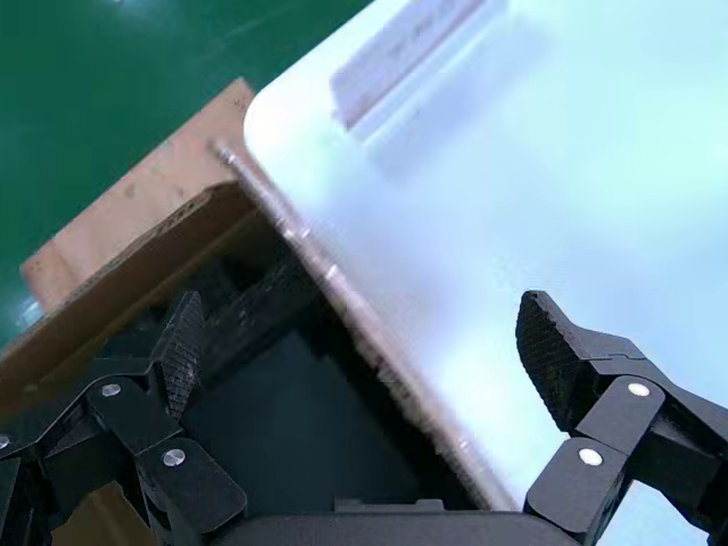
Prompt: How much farther off is pixel column 198, row 65 than pixel column 73, row 422 in inches?
Response: by 13.9 in

Prompt: Looking at this photo, what's the depth of pixel column 63, row 96 in inches?
Response: Approximately 18.0 in.

Prompt: How far off is pixel column 154, row 114 from whoever took this picture in inches?
Response: Approximately 17.7 in.

Prompt: Looking at this photo, what's the depth of pixel column 221, row 40 in inches?
Response: Estimated at 17.8 in.

Prompt: If I drew a straight line from pixel column 63, row 96 to pixel column 154, row 114, how long would it be in inches?
Response: About 3.9 in apart.

Prompt: Camera-to-pixel column 176, row 41 range in inches?
Response: 17.9 in from the camera.

Prompt: At what distance from the camera does pixel column 92, row 129 appear in inches?
Response: It's roughly 17.8 in from the lens.

